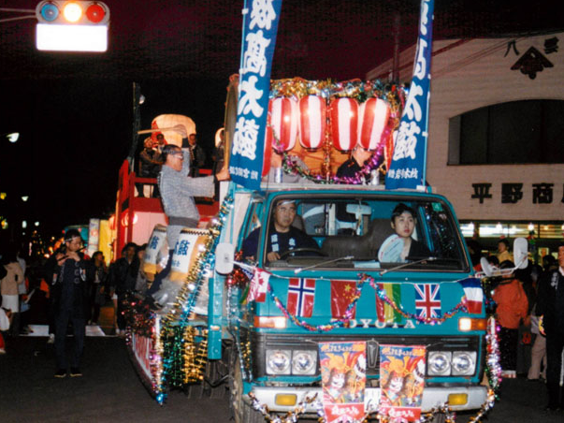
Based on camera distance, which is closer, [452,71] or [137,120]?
[452,71]

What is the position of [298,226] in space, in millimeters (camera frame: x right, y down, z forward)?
(173, 159, 8222)

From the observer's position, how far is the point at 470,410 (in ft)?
21.8

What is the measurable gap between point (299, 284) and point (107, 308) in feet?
74.5

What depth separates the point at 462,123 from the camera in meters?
26.5

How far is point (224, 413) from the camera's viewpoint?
873 cm

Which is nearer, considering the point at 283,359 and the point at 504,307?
the point at 283,359

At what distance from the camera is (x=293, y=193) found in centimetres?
730

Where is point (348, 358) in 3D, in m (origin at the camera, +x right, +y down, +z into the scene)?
(0.53, 1.17, 6.36)

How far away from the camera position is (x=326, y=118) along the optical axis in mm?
8531

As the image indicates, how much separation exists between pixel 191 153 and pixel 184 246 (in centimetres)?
212

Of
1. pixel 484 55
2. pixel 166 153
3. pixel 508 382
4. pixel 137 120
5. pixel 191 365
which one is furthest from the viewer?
pixel 137 120

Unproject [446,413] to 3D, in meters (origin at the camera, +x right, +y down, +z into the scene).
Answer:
(1.35, 1.65, 6.57)

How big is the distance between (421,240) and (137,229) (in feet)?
62.7

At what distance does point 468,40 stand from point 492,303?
19906mm

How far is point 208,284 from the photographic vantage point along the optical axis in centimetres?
808

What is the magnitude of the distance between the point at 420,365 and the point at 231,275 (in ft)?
7.03

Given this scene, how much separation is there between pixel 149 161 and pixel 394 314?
5216 mm

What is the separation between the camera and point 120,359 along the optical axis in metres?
13.2

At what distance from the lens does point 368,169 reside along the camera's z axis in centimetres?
860

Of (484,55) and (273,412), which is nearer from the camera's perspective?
(273,412)

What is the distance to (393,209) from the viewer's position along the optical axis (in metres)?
8.30

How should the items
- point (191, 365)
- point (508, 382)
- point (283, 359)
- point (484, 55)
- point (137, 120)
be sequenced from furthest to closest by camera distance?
point (137, 120)
point (484, 55)
point (508, 382)
point (191, 365)
point (283, 359)
